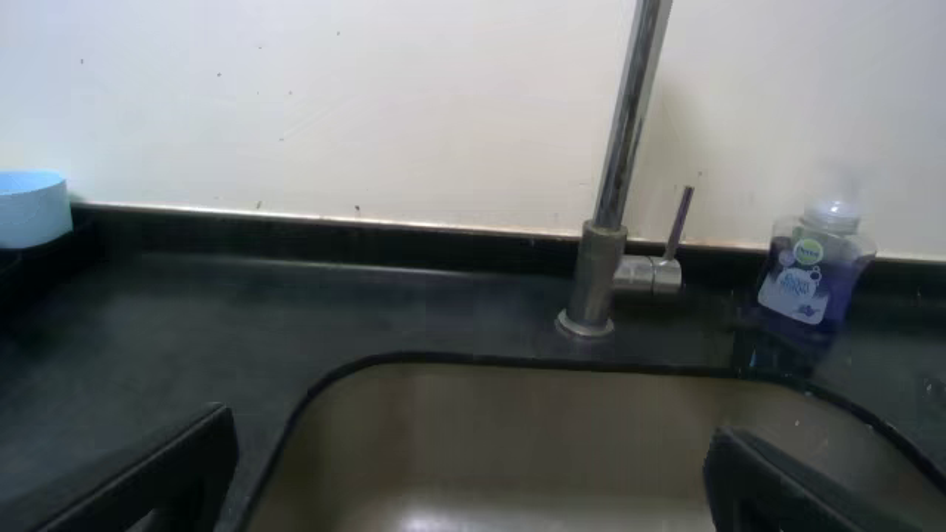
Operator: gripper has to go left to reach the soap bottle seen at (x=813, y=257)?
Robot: no
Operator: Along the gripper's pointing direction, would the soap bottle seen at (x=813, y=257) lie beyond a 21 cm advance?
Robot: yes
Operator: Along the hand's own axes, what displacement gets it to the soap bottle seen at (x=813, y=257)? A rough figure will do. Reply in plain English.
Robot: It's 30 cm right, 11 cm down and 32 cm forward in the gripper's frame.
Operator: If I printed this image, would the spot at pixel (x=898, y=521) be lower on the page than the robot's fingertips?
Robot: Yes.
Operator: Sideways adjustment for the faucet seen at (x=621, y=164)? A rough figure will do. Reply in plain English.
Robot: It's 11 cm right.
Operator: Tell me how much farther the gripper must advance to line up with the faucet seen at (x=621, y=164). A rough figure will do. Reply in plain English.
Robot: Approx. 29 cm.
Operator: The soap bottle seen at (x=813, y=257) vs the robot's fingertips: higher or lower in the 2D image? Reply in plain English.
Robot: In the 2D image, the soap bottle seen at (x=813, y=257) appears higher than the robot's fingertips.
